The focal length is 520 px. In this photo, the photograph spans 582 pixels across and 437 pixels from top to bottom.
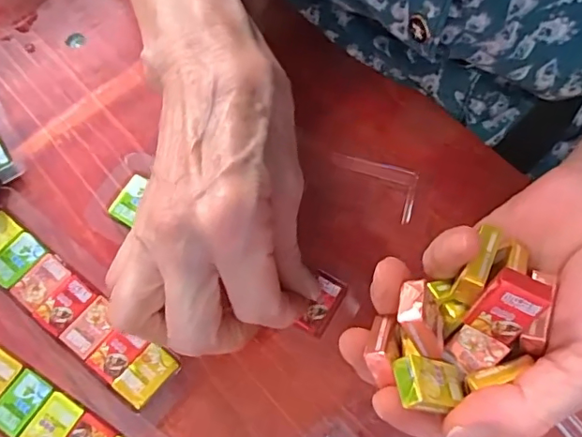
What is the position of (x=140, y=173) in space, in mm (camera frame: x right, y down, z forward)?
(-76, -22, 266)

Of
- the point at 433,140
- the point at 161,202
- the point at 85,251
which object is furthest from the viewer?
the point at 433,140

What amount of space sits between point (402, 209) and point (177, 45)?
12.9 cm

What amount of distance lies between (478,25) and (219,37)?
0.338ft

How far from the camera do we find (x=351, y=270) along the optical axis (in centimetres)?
25.0

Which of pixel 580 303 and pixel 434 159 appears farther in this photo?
pixel 434 159

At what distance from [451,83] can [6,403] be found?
0.26 metres

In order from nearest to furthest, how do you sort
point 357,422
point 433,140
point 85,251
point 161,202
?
point 161,202 < point 357,422 < point 85,251 < point 433,140

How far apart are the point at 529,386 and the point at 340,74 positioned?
204mm

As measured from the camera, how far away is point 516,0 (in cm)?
21.4

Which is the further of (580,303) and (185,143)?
(185,143)

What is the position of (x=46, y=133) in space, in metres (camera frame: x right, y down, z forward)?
(-0.129, -0.044, 0.282)

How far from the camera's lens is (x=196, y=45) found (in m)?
0.21

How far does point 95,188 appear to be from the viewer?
0.26 meters

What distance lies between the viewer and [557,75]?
23.7cm

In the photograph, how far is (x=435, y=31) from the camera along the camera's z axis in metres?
0.22

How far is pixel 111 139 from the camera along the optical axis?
28.0 centimetres

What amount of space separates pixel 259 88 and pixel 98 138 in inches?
4.66

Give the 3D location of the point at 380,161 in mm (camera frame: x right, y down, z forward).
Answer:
(47, -29, 277)

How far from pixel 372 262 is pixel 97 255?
0.439ft

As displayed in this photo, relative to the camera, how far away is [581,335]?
0.16 meters

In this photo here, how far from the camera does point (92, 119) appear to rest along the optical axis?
286mm

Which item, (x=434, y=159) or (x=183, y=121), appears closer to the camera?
(x=183, y=121)
